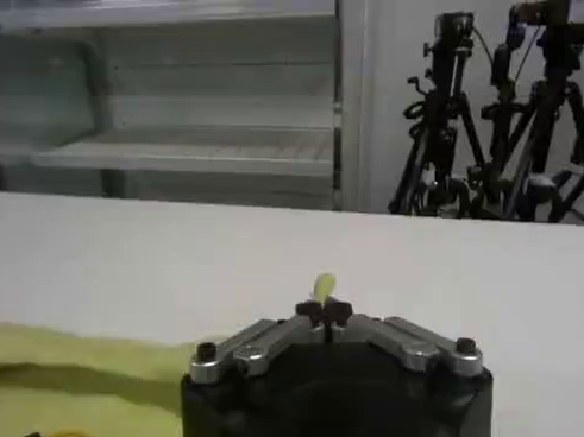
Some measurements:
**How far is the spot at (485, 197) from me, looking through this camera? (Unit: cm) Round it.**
Approximately 107 cm.

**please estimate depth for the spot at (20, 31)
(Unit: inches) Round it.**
Approximately 45 in.

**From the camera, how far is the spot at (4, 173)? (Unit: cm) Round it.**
Approximately 113 cm.

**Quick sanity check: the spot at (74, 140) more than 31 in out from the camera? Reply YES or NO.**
YES.

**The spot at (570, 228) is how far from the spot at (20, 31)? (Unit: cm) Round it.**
Approximately 141 cm.

